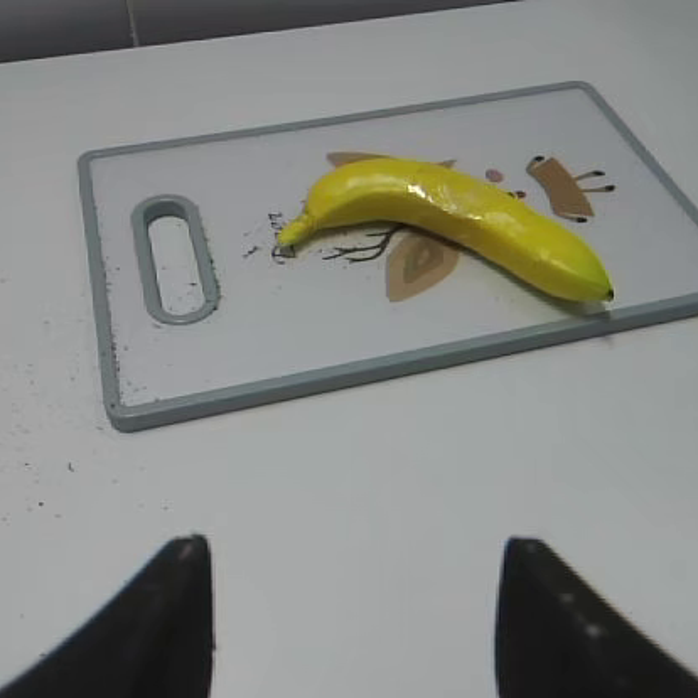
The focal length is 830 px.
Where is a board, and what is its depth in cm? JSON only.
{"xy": [144, 395], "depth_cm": 42.4}
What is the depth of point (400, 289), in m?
0.468
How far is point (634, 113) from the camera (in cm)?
57.5
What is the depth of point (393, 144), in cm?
55.6
